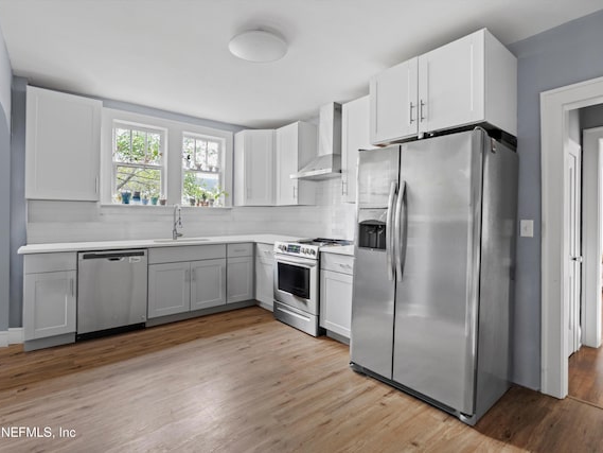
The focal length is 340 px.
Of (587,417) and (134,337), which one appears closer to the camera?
(587,417)

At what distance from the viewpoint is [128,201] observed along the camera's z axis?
4066 millimetres

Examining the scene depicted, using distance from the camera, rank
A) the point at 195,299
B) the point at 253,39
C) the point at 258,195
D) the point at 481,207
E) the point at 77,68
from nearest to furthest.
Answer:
the point at 481,207 → the point at 253,39 → the point at 77,68 → the point at 195,299 → the point at 258,195

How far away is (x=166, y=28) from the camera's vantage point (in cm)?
242

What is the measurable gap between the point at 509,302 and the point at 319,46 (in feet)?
7.89

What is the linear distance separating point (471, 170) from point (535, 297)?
3.82 feet

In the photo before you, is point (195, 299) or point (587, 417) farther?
point (195, 299)

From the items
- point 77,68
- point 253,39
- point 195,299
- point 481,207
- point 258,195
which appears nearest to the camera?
point 481,207

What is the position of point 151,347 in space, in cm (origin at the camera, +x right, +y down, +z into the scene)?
(-141, 113, 314)

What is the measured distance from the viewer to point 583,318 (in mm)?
3283

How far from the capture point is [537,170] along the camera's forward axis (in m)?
2.43

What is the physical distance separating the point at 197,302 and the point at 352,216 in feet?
6.95

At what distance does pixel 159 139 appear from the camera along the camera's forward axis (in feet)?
14.3

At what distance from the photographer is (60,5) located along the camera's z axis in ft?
7.15

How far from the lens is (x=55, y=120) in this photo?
3328 millimetres

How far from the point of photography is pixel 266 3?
2164 mm

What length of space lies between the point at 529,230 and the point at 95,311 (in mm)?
3864

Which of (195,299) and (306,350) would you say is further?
(195,299)

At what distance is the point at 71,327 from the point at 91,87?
245 cm

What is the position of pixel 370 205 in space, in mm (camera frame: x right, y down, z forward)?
(525, -162, 2576)

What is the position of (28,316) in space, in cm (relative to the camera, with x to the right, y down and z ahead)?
(-245, 81, 298)

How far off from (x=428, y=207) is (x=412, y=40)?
1.31 m

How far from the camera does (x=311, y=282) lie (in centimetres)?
349
